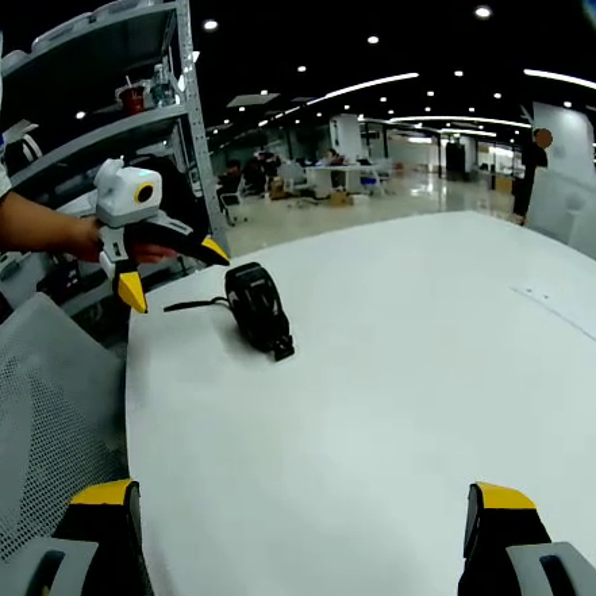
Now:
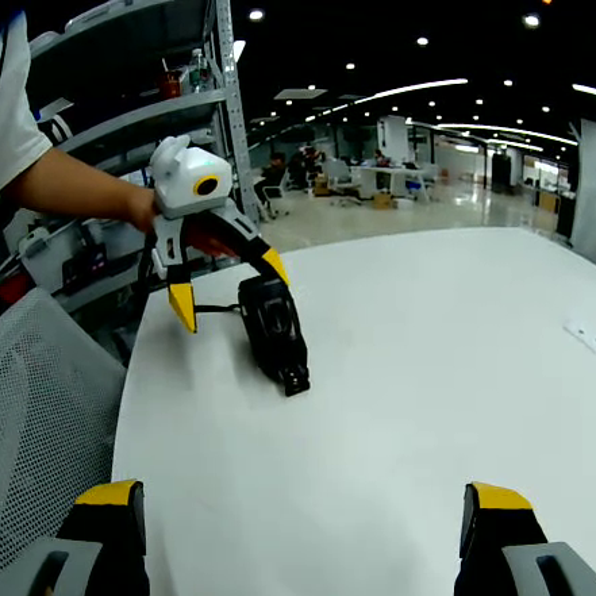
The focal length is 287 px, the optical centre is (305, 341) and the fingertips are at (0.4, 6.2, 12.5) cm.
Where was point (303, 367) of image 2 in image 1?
[287, 337]
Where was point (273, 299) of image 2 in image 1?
[257, 281]
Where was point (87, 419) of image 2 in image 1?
[94, 414]
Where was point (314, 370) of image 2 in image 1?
[296, 339]
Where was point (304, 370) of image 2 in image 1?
[288, 339]
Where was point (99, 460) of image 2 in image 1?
[111, 450]
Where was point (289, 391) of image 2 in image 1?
[278, 355]
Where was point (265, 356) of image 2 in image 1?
[253, 330]
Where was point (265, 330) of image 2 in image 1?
[253, 305]
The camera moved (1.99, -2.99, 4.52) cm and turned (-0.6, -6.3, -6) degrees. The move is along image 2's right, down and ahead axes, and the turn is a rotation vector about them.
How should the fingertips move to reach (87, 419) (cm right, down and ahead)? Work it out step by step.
Match in image 1: (94, 414)
Lens distortion: too large to triangulate
Depth by eye ~ 23.6 cm
Right of the camera ~ -23.6 cm
Down from the camera ~ 8.4 cm
From the fingertips = (right, down, depth) - fingertips = (-23.6, 8.4, 23.6) - (0.4, 6.2, 12.5) = (-24.0, 2.2, 11.1) cm
If I closed now, would that point be between the fingertips? no
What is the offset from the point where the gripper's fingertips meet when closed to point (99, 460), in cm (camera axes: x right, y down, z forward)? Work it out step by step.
Match in image 1: (111, 450)
Lens distortion: too large to triangulate
Depth by eye ~ 22.1 cm
Right of the camera ~ -21.2 cm
Down from the camera ~ 12.2 cm
From the fingertips = (right, down, depth) - fingertips = (-21.2, 12.2, 22.1) - (0.4, 6.2, 12.5) = (-21.6, 6.0, 9.6) cm
If I closed now, would that point be between the fingertips? no
